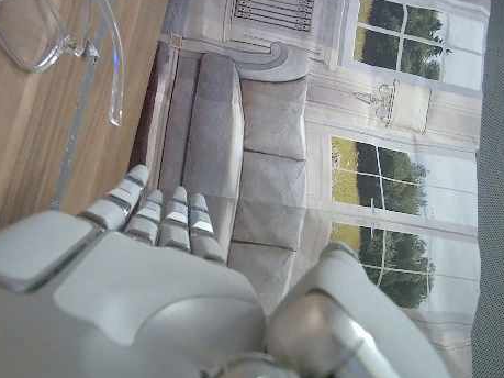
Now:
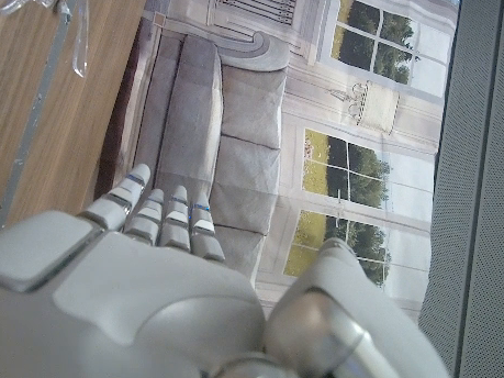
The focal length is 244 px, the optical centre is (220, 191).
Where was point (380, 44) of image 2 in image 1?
[406, 41]
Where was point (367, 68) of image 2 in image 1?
[393, 67]
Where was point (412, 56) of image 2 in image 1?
[442, 50]
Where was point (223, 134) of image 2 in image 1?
[246, 149]
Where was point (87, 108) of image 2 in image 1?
[113, 138]
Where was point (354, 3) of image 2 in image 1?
[374, 2]
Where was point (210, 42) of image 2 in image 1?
[227, 58]
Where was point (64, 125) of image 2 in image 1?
[94, 159]
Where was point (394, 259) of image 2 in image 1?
[439, 269]
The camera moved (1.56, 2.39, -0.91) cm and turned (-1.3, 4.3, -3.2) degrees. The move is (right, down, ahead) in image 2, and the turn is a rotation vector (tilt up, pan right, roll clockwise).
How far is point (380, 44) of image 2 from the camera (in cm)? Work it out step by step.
In image 1: (406, 41)
Lens distortion: small, but non-square pixels can throw off triangulation
Depth ≈ 67.5 cm
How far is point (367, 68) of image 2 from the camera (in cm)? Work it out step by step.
In image 1: (393, 67)
Lens distortion: small, but non-square pixels can throw off triangulation
Depth ≈ 67.3 cm
